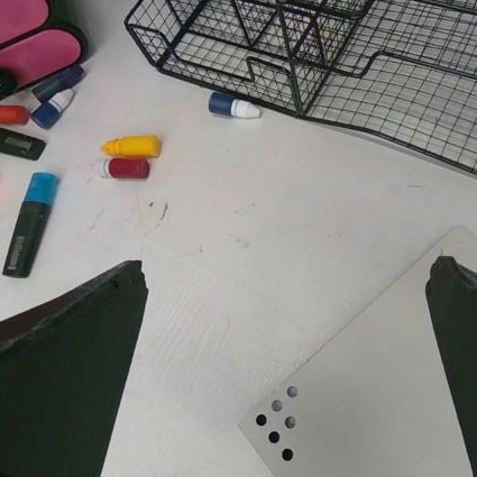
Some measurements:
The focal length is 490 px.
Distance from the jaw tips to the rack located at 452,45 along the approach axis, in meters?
0.353 m along the approach axis.
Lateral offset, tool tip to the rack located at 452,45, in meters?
About 0.163 m right, I think.
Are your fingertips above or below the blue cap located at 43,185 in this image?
The fingertips appear below the blue cap located at 43,185 in the image.
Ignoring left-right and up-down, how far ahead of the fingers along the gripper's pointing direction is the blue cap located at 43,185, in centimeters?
24.5 cm ahead.
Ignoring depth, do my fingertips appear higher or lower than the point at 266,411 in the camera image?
The fingertips are higher in the camera image.
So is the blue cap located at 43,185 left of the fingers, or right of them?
The blue cap located at 43,185? left.
